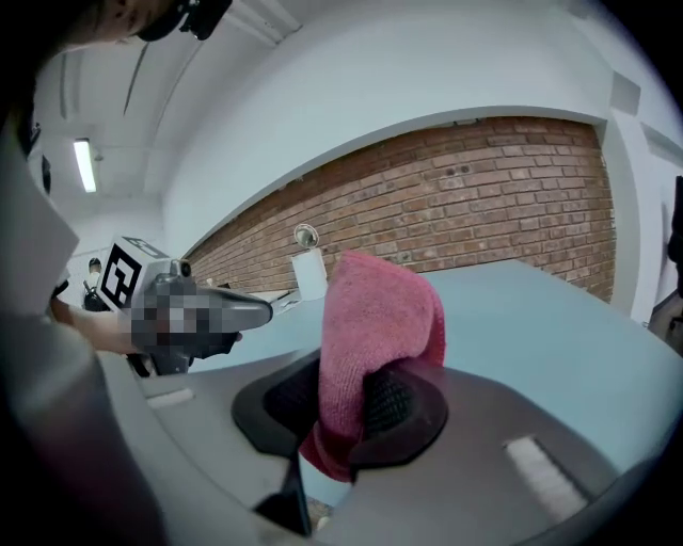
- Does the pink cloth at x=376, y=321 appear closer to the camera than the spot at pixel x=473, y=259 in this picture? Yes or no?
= yes
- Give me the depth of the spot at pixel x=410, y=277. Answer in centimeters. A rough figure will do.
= 10
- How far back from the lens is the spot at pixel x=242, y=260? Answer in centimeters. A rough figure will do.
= 131
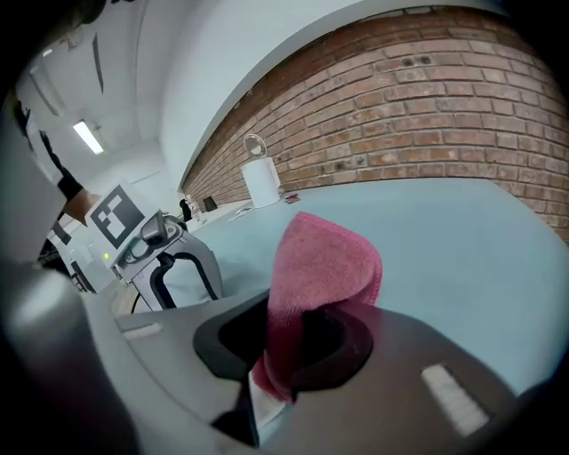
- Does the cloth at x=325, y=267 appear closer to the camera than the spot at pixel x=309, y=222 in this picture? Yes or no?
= yes
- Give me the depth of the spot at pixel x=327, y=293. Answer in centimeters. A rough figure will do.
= 8
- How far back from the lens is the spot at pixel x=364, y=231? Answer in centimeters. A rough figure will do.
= 23
